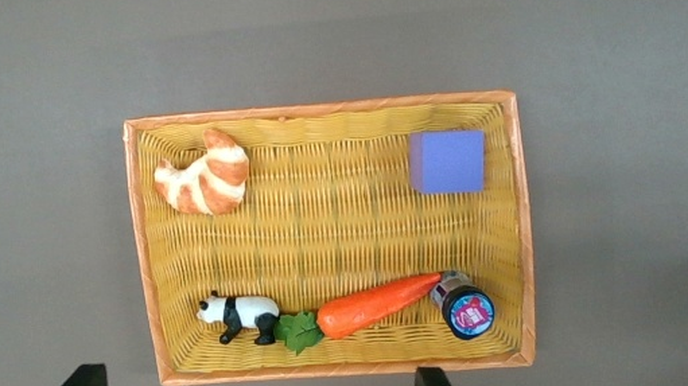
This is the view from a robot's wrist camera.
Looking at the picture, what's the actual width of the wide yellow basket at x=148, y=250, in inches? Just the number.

11.0

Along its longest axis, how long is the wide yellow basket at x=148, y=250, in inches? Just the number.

15.7

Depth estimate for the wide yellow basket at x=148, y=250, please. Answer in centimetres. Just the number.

54.7

